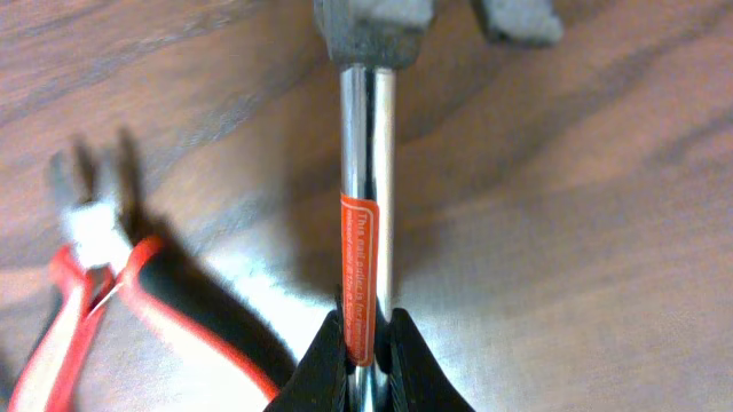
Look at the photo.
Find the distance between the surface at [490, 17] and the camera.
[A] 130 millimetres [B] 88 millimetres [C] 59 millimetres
B

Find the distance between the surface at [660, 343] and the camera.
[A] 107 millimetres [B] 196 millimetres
A

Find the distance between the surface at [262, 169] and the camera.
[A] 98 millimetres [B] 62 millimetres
A

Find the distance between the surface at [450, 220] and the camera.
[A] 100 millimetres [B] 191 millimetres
A

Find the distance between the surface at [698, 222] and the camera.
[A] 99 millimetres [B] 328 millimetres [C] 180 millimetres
A

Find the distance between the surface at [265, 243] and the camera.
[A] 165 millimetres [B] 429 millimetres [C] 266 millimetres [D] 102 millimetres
D

